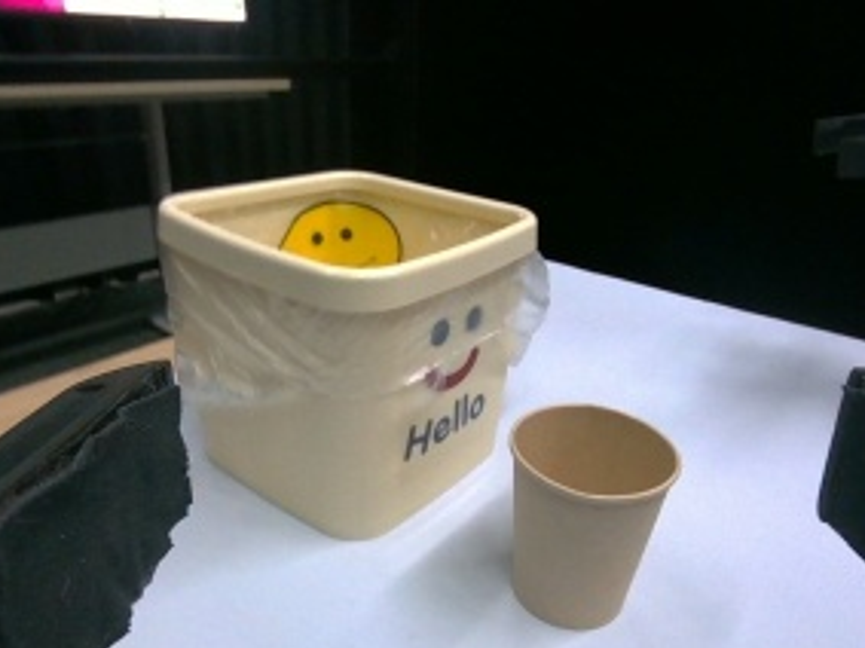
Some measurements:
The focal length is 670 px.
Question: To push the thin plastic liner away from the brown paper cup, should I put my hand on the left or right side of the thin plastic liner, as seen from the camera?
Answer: right

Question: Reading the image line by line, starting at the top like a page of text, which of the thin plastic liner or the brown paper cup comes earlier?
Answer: the thin plastic liner

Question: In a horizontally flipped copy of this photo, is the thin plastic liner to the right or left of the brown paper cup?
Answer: right

